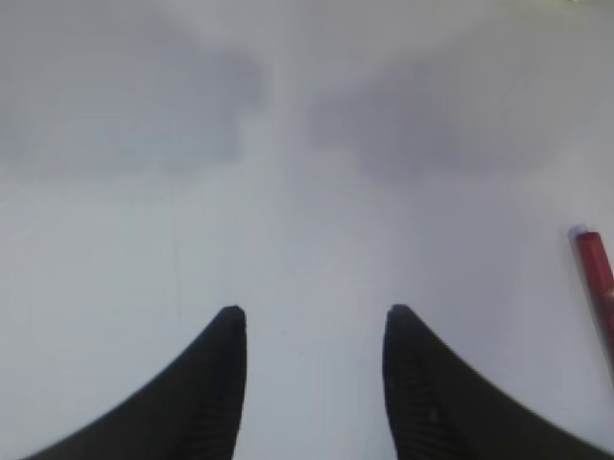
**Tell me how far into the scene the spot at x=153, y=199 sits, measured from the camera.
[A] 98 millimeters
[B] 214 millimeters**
[B] 214 millimeters

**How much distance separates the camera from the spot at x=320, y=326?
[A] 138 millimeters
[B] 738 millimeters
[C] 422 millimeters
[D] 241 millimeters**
[D] 241 millimeters

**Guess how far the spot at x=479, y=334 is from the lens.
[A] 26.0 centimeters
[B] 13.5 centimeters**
[A] 26.0 centimeters

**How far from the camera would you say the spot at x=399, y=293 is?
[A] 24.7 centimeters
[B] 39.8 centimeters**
[A] 24.7 centimeters

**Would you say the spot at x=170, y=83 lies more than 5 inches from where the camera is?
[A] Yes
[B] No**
[A] Yes

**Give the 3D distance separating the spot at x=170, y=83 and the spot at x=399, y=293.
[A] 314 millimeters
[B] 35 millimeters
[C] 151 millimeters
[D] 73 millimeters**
[C] 151 millimeters

